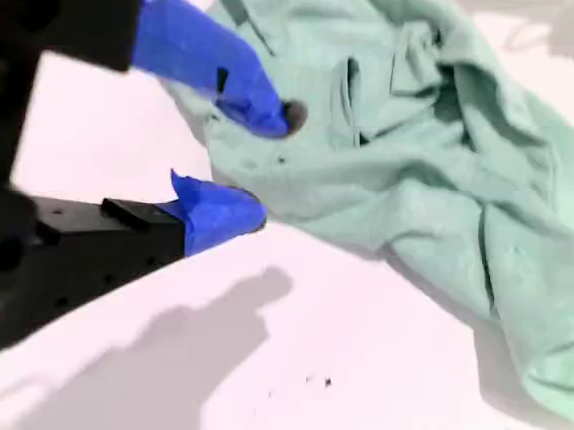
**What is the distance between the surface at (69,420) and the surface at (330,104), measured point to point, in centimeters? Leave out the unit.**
20.3

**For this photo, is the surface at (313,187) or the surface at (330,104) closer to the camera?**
surface at (313,187)

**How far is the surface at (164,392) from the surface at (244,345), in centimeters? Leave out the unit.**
3.9

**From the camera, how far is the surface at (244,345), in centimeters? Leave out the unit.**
19.2

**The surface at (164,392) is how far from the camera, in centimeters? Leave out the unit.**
19.2

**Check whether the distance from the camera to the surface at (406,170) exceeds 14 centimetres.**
Yes

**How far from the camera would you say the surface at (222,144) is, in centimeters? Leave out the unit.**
22.0

